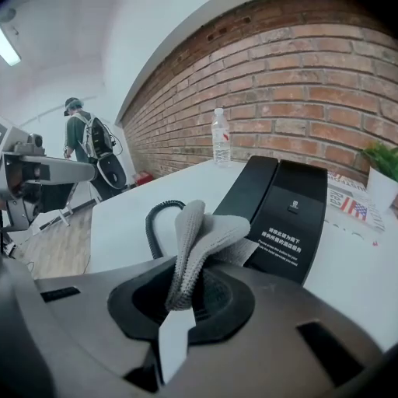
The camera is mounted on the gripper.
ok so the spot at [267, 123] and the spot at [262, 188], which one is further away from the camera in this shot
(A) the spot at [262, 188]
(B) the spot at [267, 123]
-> B
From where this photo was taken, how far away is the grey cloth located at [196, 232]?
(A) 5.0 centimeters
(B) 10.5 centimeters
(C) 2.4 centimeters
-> B
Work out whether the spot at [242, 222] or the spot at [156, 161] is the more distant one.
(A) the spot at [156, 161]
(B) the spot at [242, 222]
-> A
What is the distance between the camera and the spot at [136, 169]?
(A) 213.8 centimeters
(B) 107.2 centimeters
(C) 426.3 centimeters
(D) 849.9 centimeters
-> A
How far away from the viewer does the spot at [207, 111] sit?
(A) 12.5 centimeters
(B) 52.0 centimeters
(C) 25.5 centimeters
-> B
